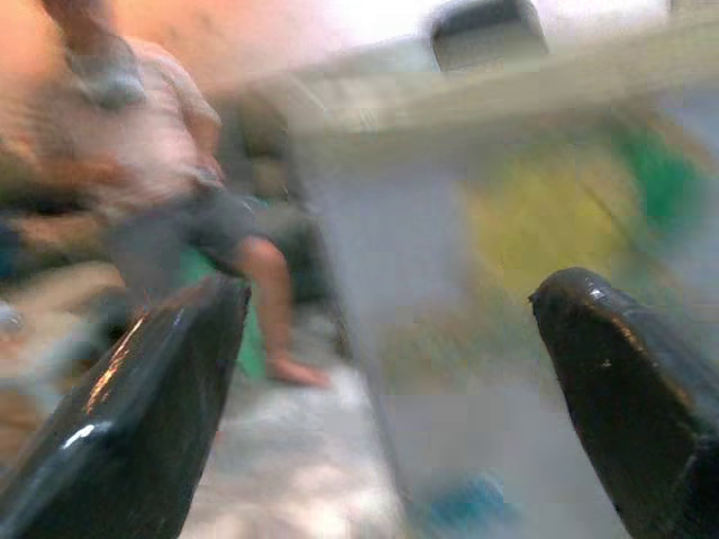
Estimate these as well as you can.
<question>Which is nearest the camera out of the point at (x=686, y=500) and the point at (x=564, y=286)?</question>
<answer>The point at (x=686, y=500) is nearer.</answer>
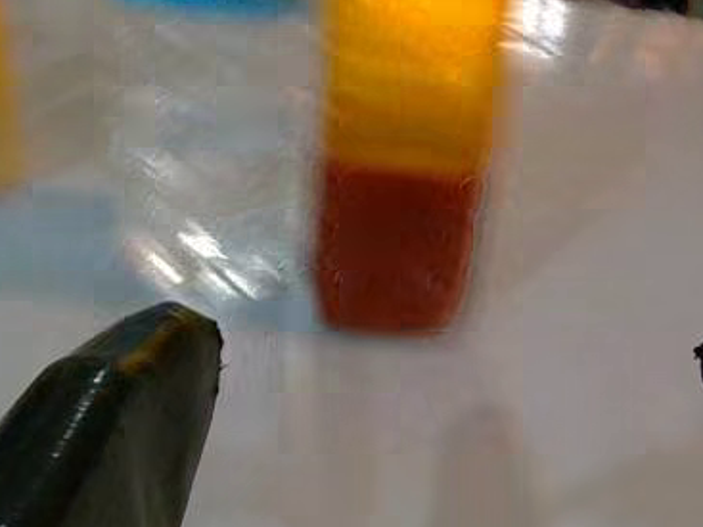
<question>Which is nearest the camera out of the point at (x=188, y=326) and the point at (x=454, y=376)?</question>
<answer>The point at (x=188, y=326) is nearer.</answer>
